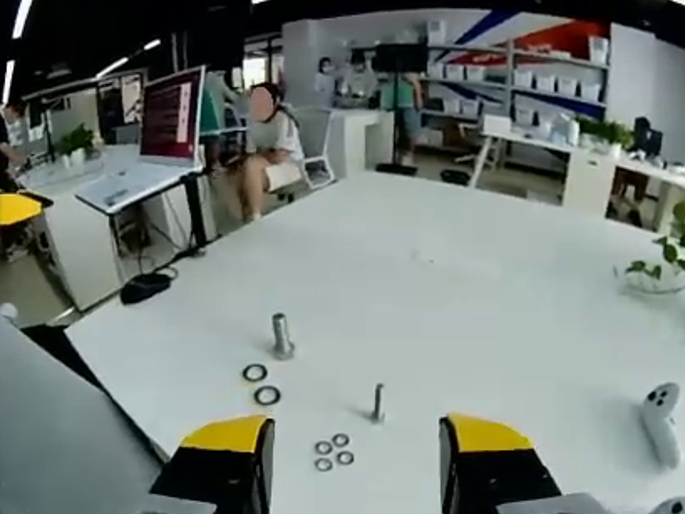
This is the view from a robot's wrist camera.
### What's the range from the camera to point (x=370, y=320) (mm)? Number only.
551

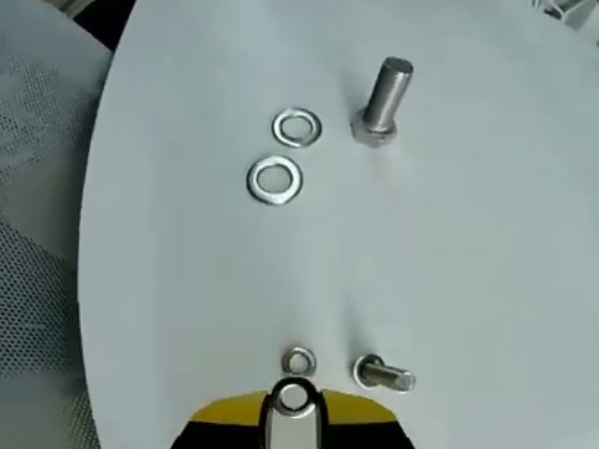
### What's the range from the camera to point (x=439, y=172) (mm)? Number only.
219

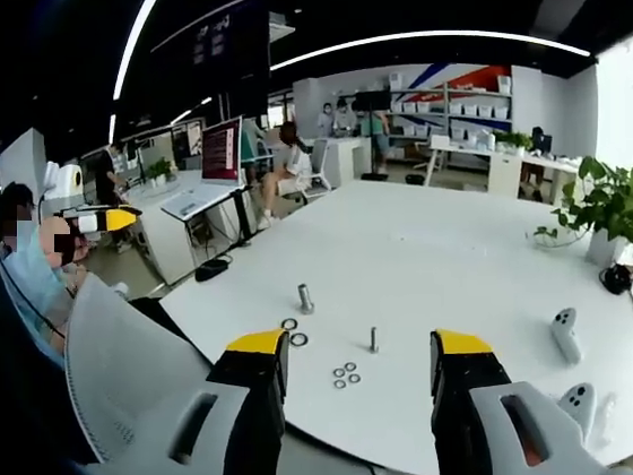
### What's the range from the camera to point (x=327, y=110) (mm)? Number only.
4558

